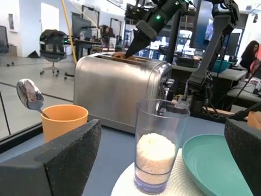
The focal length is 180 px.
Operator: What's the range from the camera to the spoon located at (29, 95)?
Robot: 284 millimetres
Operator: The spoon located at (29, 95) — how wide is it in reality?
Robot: 34 millimetres
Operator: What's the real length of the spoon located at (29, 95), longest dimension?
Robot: 69 millimetres
